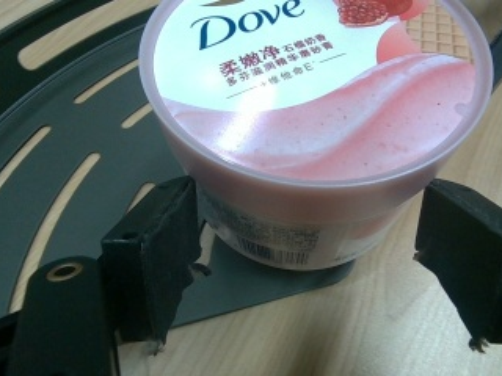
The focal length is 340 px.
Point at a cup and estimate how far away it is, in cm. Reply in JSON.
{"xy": [317, 97], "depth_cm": 7.5}
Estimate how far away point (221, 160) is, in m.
0.070
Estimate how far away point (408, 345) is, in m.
0.139
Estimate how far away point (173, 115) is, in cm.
7.5
